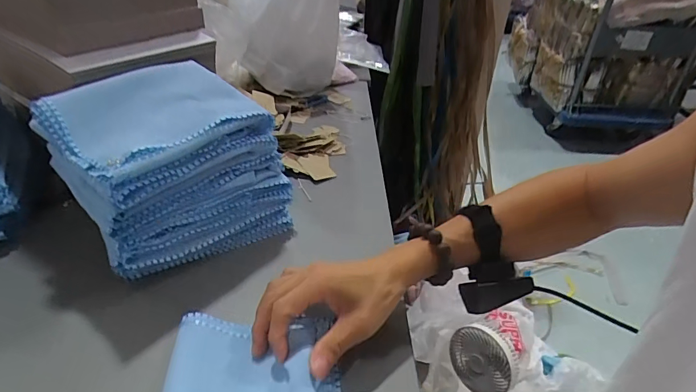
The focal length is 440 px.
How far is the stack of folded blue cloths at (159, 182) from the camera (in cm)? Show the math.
Edges: (65, 184), (273, 121)
True size ~ 24.1 cm
Apparent size = sqrt((273 - 65)**2 + (184 - 121)**2) = 217 px
Distance = focal length * true size / apparent size = 440 * 24.1 / 217 = 48.9 cm
